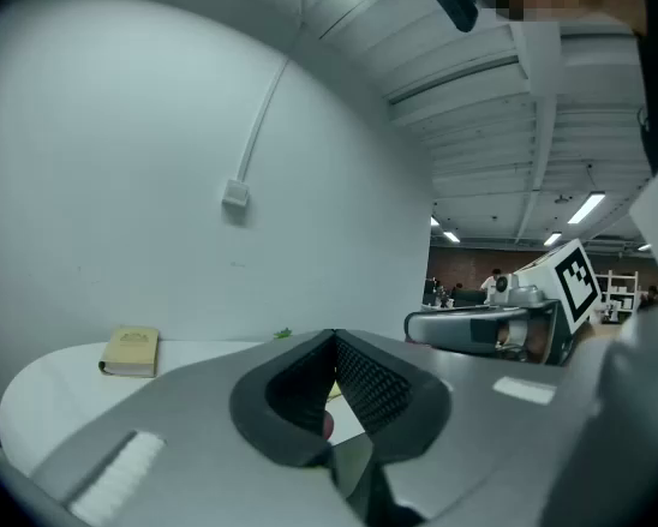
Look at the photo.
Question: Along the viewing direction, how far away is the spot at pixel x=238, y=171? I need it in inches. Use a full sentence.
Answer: The spot at pixel x=238, y=171 has a depth from the camera of 23.7 inches.

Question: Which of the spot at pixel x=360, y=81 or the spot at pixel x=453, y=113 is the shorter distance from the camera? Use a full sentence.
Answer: Depth-wise, of the spot at pixel x=360, y=81 and the spot at pixel x=453, y=113, the nearer is the spot at pixel x=360, y=81.

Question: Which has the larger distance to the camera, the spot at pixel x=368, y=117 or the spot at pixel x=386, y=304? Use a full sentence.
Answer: Between the spot at pixel x=368, y=117 and the spot at pixel x=386, y=304, the object deeper in the scene is the spot at pixel x=386, y=304.

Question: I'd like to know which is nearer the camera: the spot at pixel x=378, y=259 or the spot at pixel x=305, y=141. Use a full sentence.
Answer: Between the spot at pixel x=378, y=259 and the spot at pixel x=305, y=141, the one that comes first in depth is the spot at pixel x=305, y=141.

